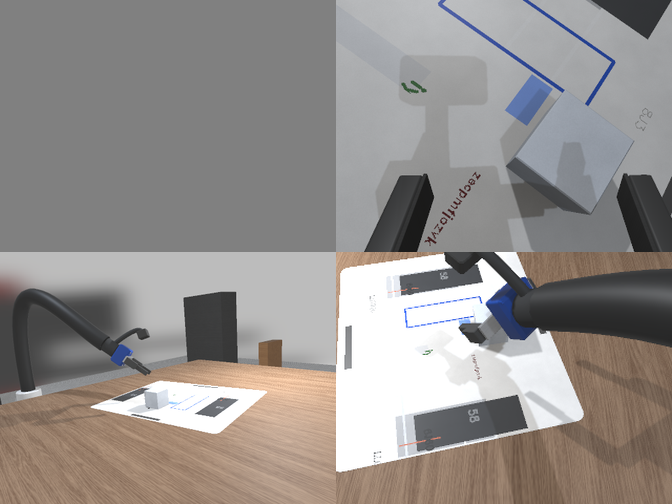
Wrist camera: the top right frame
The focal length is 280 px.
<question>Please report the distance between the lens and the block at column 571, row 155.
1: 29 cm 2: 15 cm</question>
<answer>2</answer>
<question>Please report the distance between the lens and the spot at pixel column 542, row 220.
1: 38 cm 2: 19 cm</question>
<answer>2</answer>
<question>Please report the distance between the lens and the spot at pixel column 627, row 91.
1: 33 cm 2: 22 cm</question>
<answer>2</answer>
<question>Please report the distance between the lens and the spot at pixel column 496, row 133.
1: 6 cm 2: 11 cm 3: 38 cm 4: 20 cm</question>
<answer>4</answer>
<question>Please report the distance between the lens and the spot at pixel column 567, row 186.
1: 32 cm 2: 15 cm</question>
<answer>2</answer>
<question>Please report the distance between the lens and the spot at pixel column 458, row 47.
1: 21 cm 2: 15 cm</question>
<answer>1</answer>
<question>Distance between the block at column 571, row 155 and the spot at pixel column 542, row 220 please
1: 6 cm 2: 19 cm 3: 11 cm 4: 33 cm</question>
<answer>1</answer>
